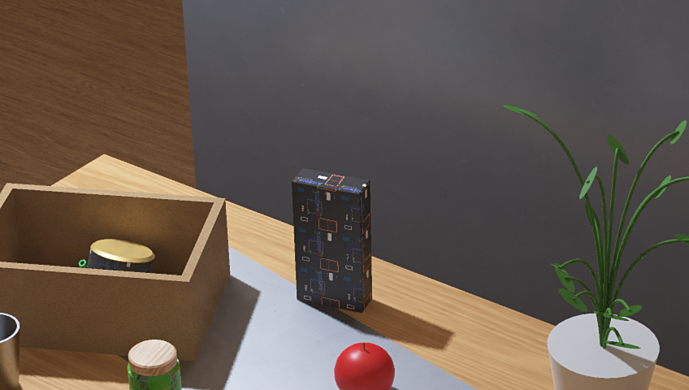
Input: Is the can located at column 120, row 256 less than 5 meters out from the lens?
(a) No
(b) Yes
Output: (b) Yes
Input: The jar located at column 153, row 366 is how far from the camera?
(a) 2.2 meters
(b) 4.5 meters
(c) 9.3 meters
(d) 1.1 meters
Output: (a) 2.2 meters
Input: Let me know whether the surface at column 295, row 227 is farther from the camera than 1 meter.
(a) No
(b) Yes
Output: (b) Yes
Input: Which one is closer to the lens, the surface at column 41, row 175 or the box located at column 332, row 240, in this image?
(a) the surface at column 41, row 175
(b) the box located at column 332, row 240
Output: (b) the box located at column 332, row 240
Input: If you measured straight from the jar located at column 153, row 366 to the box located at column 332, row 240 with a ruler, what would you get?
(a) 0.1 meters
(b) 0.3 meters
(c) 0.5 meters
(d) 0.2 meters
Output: (b) 0.3 meters
